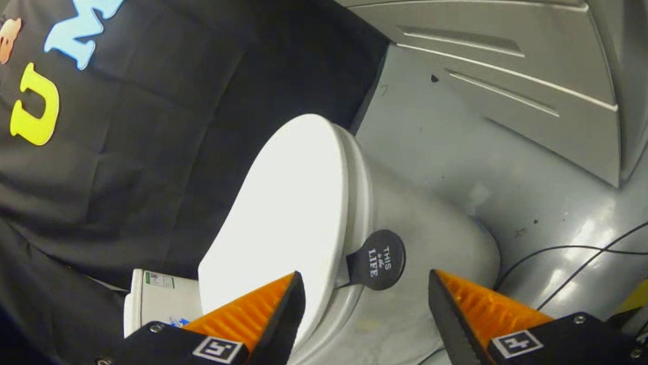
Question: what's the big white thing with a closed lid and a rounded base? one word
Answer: Toilet

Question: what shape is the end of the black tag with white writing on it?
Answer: Round, like a disc

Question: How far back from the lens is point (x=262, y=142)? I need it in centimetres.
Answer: 108.4

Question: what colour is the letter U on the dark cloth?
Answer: The letter U is yellow.

